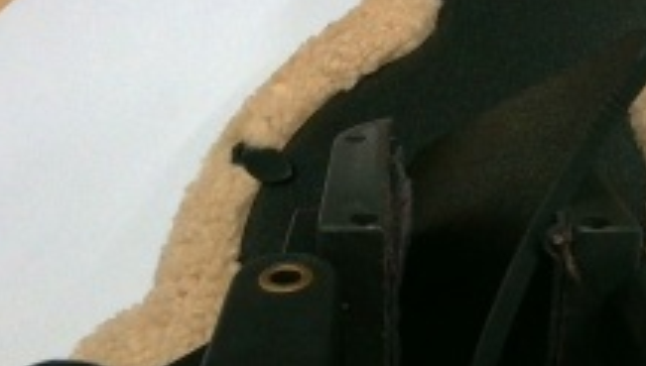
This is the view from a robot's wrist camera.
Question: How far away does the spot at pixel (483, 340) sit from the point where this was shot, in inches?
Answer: 3.0

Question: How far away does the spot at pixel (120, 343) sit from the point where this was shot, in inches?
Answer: 5.2

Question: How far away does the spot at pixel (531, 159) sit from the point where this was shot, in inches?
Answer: 3.2

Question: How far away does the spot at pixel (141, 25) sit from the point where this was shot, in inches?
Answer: 11.1

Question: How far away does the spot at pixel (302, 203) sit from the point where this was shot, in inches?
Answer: 5.2

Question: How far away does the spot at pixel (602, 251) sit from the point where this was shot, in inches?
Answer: 2.8

